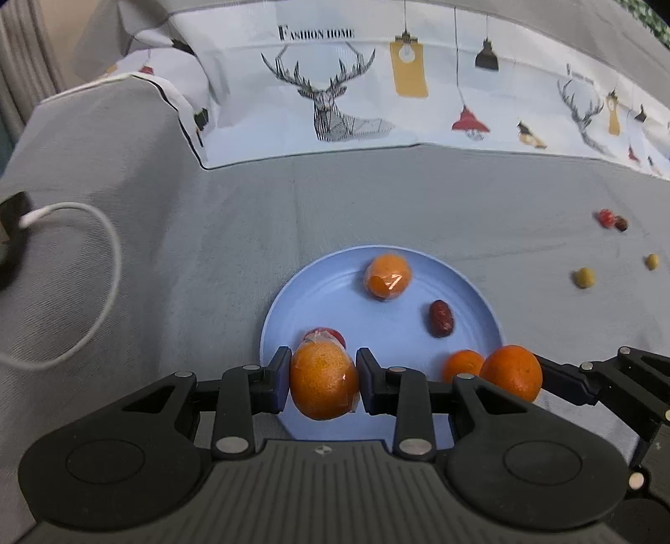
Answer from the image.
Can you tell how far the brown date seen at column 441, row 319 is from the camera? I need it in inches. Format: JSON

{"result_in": 9.7}

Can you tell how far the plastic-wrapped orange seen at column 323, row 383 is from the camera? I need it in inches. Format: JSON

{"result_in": 4.6}

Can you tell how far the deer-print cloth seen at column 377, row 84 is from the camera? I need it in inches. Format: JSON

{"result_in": 17.3}

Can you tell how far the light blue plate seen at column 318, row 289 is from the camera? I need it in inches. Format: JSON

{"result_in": 10.5}

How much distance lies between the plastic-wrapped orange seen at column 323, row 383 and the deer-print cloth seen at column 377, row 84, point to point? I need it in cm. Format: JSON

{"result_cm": 49.3}

